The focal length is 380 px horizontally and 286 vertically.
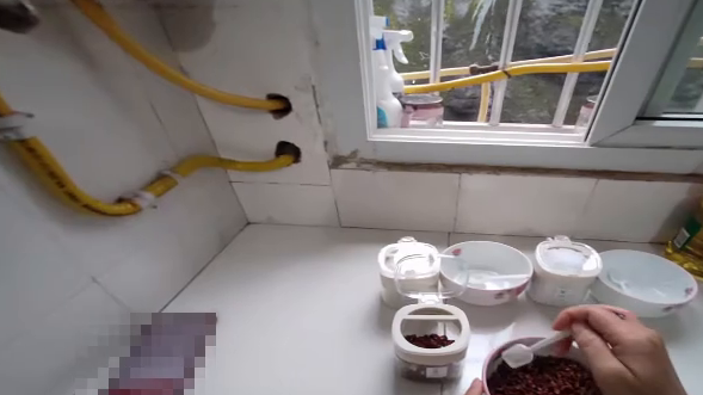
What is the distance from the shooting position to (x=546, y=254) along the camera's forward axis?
42.1cm

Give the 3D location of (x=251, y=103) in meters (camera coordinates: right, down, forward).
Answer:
(-0.124, -0.162, 0.543)

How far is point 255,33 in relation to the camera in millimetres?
497

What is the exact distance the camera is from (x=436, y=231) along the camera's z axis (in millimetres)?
618

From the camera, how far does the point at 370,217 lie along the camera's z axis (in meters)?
0.63

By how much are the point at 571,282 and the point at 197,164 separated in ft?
1.71

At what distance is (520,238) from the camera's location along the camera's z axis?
25.02 inches

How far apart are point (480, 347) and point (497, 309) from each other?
0.08m

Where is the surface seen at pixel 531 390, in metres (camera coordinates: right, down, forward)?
(0.170, 0.244, 0.310)

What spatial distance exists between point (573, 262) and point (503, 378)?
192 millimetres

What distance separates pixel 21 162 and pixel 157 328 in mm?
277

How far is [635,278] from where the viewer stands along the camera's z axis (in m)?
0.45

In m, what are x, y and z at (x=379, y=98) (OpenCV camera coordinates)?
(0.048, -0.203, 0.610)

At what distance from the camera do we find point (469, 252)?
0.49m

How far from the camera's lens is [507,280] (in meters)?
0.47

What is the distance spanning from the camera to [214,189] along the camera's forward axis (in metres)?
0.60

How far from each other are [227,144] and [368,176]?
0.22 metres
